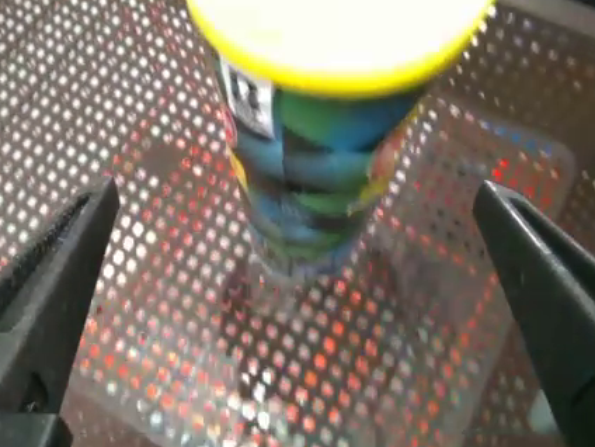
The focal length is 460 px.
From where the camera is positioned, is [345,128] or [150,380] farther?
[150,380]

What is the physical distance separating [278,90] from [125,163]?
22.2 cm

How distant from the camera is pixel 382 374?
0.843 feet

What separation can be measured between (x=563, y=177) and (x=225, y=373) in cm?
23.5

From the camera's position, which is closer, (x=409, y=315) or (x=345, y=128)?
(x=345, y=128)

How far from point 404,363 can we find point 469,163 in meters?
0.13

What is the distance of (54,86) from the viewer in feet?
0.98

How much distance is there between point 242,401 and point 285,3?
0.21 meters

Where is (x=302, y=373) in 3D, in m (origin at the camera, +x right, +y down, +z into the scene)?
(0.002, 0.083, 0.255)

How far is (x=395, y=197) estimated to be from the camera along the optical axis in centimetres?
28.7

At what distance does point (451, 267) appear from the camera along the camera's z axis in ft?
0.91

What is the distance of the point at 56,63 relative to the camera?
0.30 metres

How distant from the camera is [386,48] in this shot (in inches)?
3.47

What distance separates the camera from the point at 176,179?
288mm

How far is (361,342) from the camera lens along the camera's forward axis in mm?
262

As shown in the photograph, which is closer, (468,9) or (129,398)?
(468,9)

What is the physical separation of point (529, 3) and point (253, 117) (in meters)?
0.20

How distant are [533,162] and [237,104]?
0.24 metres

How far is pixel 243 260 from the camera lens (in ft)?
0.90

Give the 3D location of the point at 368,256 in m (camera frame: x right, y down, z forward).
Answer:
(0.041, 0.020, 0.277)

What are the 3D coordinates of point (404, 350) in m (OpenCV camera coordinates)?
(0.059, 0.071, 0.262)
